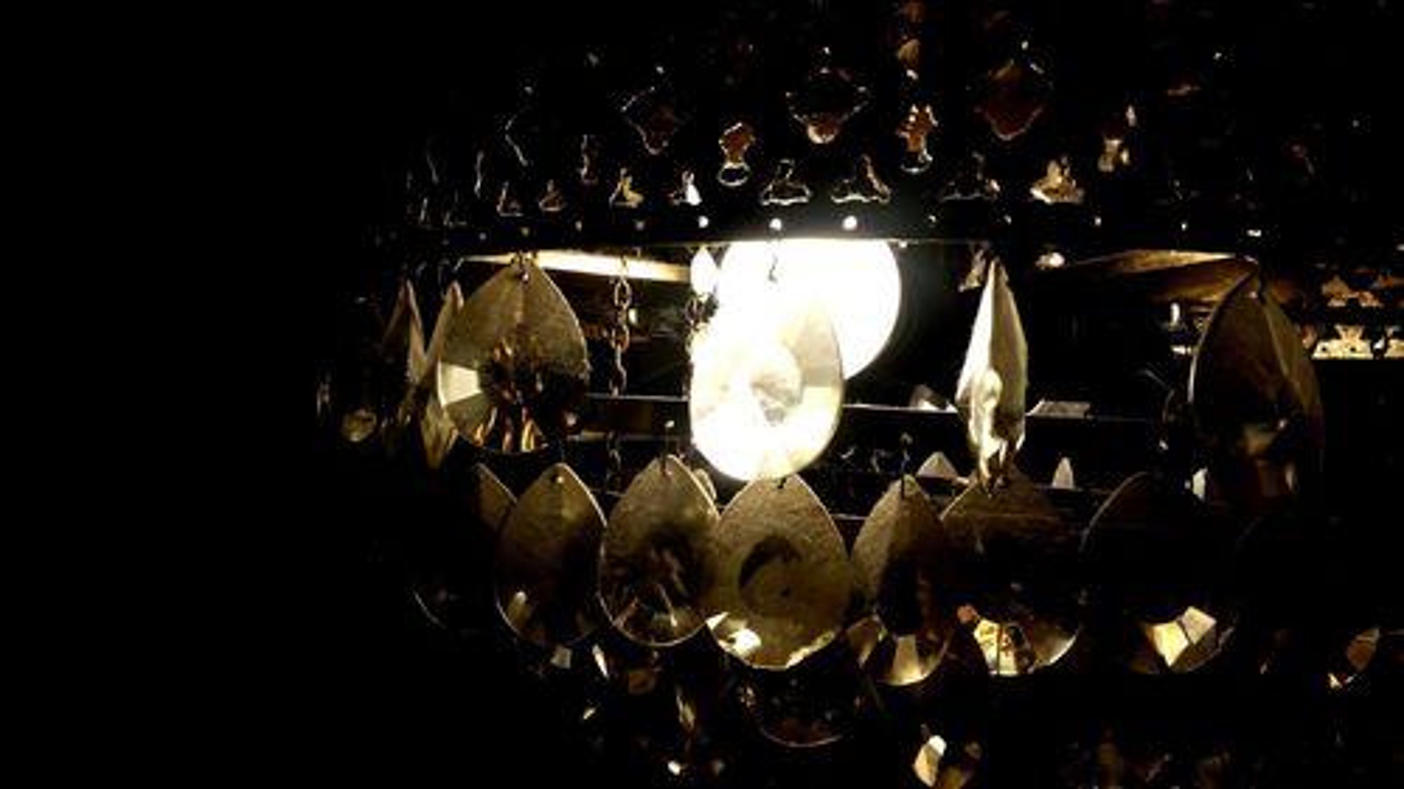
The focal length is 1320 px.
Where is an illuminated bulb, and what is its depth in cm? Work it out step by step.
Pixel: (829, 284)
Endpoints: (728, 251), (897, 313)
Span in the image = √((897 − 728)² + (313 − 251)²) = 180 px
Real span ≈ 5.9 cm
Distance from the camera = focal length × real span / span in the image = 1320 × 5.9 / 180 = 43.3 cm
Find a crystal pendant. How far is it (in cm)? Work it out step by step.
Pixel: (1256, 402)
Endpoints: (1242, 282), (1267, 509)
Span in the image = √((1267 − 1242)² + (509 − 282)²) = 228 px
Real span ≈ 5.6 cm
Distance from the camera = focal length × real span / span in the image = 1320 × 5.6 / 228 = 32.4 cm
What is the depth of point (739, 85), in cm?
37.3
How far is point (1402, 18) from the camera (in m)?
0.33
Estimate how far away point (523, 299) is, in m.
0.40
